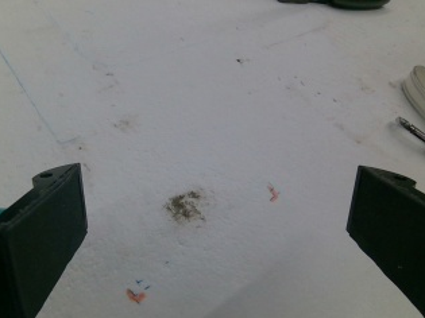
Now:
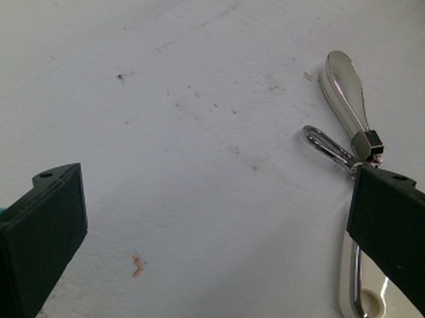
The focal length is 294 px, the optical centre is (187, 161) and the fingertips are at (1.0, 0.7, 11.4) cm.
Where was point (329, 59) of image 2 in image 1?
[416, 72]
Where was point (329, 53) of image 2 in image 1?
[412, 68]
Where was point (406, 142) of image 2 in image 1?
out of view
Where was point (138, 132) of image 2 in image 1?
[259, 102]
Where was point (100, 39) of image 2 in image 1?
[218, 32]
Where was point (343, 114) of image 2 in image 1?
out of view
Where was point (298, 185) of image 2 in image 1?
[396, 159]
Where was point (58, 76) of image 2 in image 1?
[188, 52]
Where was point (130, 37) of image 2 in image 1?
[242, 34]
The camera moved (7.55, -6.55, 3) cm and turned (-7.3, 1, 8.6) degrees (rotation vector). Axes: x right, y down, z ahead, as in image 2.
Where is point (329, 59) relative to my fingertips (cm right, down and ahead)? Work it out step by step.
Match in image 1: (416, 72)
Lens distortion: small
Corrected for the turn = (416, 72) rotated by (7.3, -1, -8.6) degrees = (401, -4)
Shift in x = 401 − 329 = 72 px
Pixels from centre = 401 − 187 = 214 px
Depth = (focal length × move right − pixels from centre × move ahead) ÷ shift = (294 × 7.55 − 214 × 3) ÷ 72 = (2219.7 − 642) ÷ 72 = 1577.7 ÷ 72 = 21.9 cm
Right of the camera ≈ 10.7 cm
Down from the camera ≈ -7.7 cm
From the fingertips = (right, down, depth) − fingertips = (10.7, -7.7, 21.9) − (1.0, 0.7, 11.4) = (9.7, -8.4, 10.5) cm
Between the fingers? no
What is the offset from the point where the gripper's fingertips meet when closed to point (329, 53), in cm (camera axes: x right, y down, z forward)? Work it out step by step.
Match in image 1: (412, 68)
Lens distortion: small
Corrected for the turn = (412, 68) rotated by (7.3, -1, -8.6) degrees = (397, -8)
Shift in x = 397 − 329 = 68 px
Pixels from centre = 397 − 187 = 210 px
Depth = (focal length × move right − pixels from centre × move ahead) ÷ shift = (294 × 7.55 − 210 × 3) ÷ 68 = (2219.7 − 630) ÷ 68 = 1589.7 ÷ 68 = 23.4 cm
Right of the camera = (x − centre x) × depth ÷ focal length = (329 − 187) × 23.4 ÷ 294 = 11.3 cm
Down from the camera = (y − centre y) × depth ÷ focal length = (53 − 161) × 23.4 ÷ 294 = -8.6 cm
From the fingertips = (right, down, depth) − fingertips = (11.3, -8.6, 23.4) − (1.0, 0.7, 11.4) = (10.3, -9.3, 12.0) cm
Between the fingers? no
